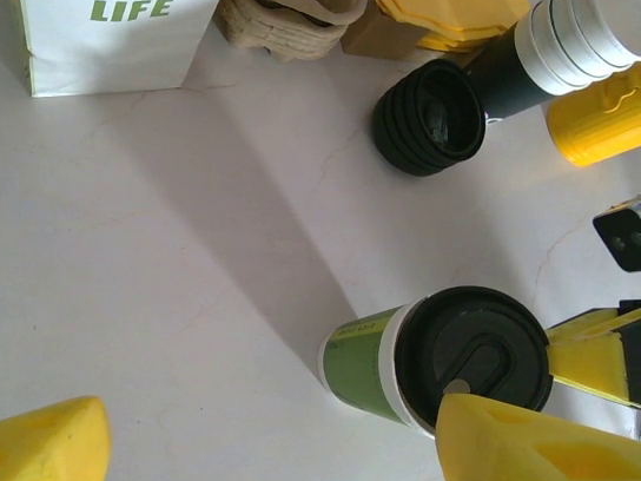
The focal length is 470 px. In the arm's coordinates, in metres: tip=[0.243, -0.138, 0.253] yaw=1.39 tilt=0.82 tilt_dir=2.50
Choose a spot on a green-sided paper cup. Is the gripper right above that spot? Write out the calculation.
Green-sided paper cup: at (464, 338)
Spot straight below the gripper: (117, 389)
Gap right in the picture ≈ 0.174 m
Gap up in the picture ≈ 0.027 m
Picture right, in the arm's axes = (cos(yaw), sin(yaw)) = (cos(1.39), sin(1.39)) = (0.180, 0.984)
Picture up, in the arm's axes = (-sin(yaw), cos(yaw)) = (-0.984, 0.180)
Move = gap right × picture right + gap up × picture up = 0.174 × (0.180, 0.984) + 0.027 × (-0.984, 0.180) = (0.005, 0.176) m
New position = tip + move = (0.243, -0.138) + (0.005, 0.176) = (0.248, 0.038) m
Distance to move = √(0.005² + 0.176²) = 0.176 m
Lined up (within 0.02 m)? 0.176 ≥ 0.02, so no
